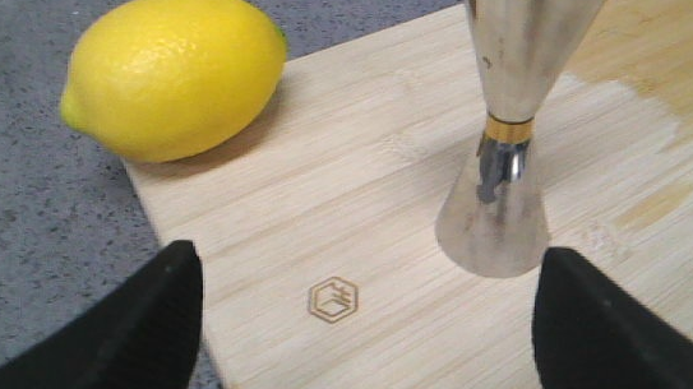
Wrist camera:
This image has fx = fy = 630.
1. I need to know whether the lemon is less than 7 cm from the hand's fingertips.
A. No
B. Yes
A
